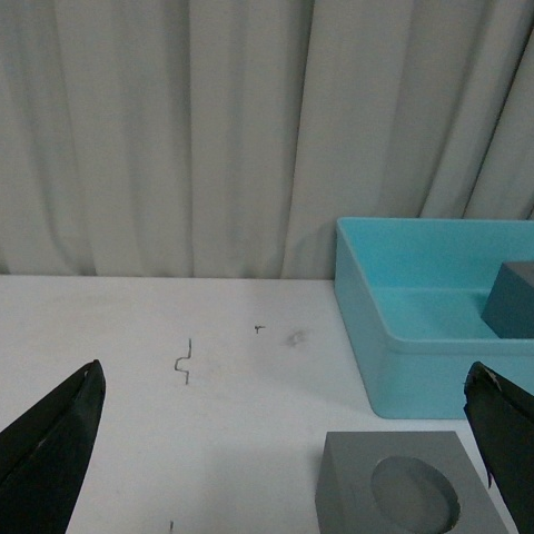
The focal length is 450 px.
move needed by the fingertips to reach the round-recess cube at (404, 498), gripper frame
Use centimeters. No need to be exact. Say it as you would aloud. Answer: Ten centimetres to the right, nineteen centimetres down, nine centimetres forward.
